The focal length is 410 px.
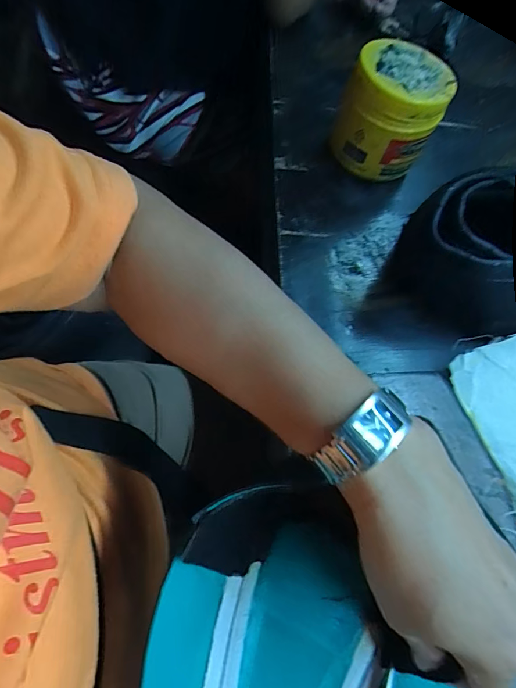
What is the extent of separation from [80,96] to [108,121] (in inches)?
2.57

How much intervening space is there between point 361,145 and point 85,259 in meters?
0.29

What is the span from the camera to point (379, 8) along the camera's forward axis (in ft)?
1.55

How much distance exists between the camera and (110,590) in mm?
270

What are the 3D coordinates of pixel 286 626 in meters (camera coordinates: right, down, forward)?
(0.018, 0.174, 0.252)

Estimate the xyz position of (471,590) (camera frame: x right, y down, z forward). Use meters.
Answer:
(0.088, 0.102, 0.169)

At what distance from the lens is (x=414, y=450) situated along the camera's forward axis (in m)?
0.18

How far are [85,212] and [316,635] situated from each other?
27.8cm

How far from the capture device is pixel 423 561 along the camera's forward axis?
166 millimetres

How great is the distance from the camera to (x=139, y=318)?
0.739 ft

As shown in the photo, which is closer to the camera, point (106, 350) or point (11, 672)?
point (11, 672)

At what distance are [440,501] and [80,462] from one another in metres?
0.23

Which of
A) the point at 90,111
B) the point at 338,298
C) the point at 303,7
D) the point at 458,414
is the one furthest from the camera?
the point at 90,111

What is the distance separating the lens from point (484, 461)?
1.020ft

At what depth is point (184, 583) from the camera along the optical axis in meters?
0.23

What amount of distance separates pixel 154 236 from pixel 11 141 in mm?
75

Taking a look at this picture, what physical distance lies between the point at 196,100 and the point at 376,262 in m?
0.39

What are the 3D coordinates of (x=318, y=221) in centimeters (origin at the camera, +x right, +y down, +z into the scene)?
(6.0, -12.0, 40.0)

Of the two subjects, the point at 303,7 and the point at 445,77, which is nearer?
the point at 445,77

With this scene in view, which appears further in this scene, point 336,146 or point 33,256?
point 336,146

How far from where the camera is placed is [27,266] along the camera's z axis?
187 mm

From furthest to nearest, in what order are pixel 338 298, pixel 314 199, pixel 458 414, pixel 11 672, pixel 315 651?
pixel 314 199 > pixel 338 298 > pixel 458 414 > pixel 315 651 > pixel 11 672

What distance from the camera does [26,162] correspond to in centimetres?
18.6
